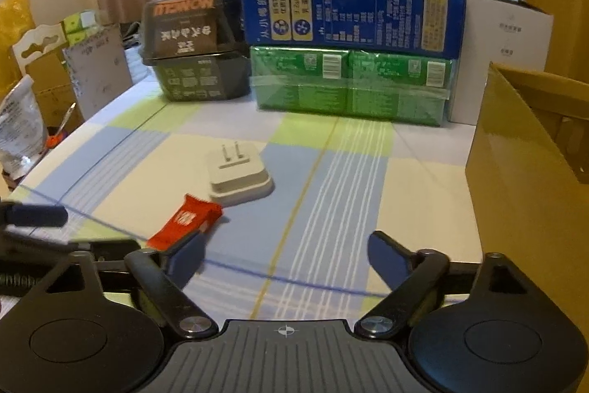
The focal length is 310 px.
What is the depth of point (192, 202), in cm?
27.0
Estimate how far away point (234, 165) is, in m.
0.30
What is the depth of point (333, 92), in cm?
39.0
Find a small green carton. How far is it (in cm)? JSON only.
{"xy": [289, 79], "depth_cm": 39.7}
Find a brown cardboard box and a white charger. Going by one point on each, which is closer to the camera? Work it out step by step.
Brown cardboard box: pixel (542, 161), depth ≈ 13.3 cm
White charger: pixel (239, 178), depth ≈ 28.7 cm
Comparison: 13.3 < 28.7
Answer: brown cardboard box
